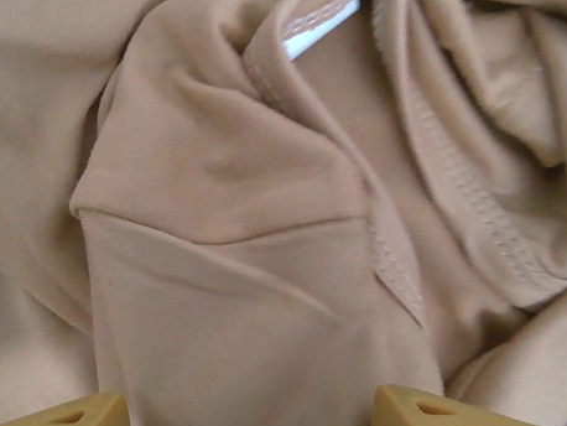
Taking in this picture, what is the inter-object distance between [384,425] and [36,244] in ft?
0.289

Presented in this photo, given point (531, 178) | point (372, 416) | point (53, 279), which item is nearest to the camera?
point (372, 416)

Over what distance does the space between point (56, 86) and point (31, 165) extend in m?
0.020

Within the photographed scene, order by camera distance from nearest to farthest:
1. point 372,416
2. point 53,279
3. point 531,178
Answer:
1. point 372,416
2. point 53,279
3. point 531,178

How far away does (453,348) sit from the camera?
13.9cm

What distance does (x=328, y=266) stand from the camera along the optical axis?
3.84 inches

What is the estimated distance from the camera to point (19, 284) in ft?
0.384

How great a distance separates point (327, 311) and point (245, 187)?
3.1 centimetres

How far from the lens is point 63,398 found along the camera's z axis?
0.403 feet

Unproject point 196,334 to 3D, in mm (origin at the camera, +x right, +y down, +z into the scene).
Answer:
(-18, 25, 97)

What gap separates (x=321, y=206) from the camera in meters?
0.099

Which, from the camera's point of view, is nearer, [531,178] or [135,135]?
[135,135]

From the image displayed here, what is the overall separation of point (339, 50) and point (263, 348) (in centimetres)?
8.1

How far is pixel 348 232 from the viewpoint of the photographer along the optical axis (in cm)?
9.8

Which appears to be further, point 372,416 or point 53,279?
point 53,279

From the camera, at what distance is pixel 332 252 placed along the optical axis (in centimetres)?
9.8

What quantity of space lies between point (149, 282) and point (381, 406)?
0.169 feet

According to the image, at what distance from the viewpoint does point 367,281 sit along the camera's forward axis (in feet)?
0.322

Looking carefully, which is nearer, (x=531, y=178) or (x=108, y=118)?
(x=108, y=118)

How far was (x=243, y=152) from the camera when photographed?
0.104 metres

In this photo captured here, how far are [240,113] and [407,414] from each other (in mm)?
66

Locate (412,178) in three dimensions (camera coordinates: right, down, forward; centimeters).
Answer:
(3.5, -0.9, 13.5)

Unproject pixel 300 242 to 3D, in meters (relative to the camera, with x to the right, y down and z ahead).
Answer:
(0.003, 0.006, 0.098)
